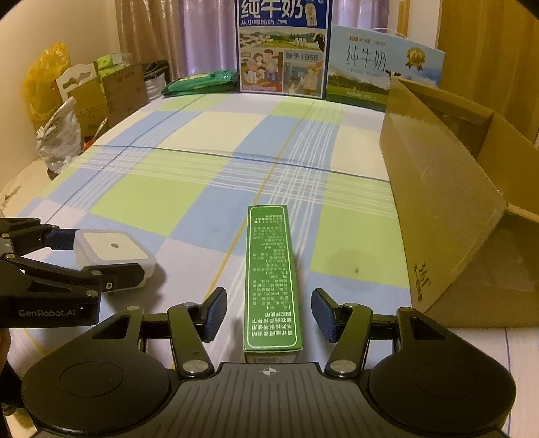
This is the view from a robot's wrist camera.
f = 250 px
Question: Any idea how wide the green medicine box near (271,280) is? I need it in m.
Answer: 0.03 m.

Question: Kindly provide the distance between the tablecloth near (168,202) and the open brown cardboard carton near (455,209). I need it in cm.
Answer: 29 cm.

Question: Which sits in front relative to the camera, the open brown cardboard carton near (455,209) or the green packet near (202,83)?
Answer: The open brown cardboard carton.

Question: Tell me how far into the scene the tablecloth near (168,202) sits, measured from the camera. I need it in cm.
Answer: 29 cm.

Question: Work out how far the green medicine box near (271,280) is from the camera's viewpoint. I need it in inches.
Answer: 5 in.

